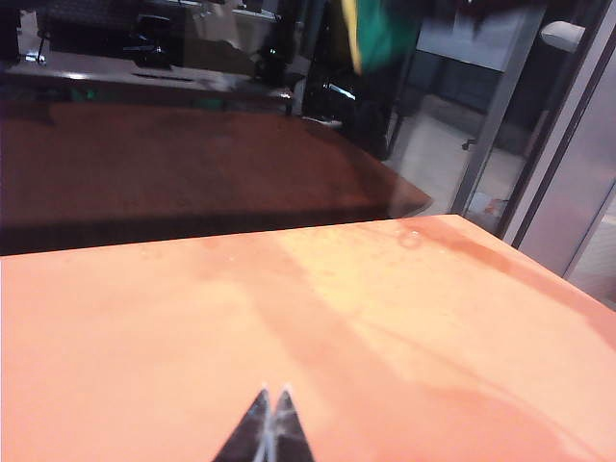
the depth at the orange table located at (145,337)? Maybe 36.7 centimetres.
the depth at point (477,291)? Maybe 54.0 centimetres.
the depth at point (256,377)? Maybe 35.2 centimetres.
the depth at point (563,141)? Maybe 102.2 centimetres.
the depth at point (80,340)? Maybe 35.1 centimetres.
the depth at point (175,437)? Maybe 29.5 centimetres.
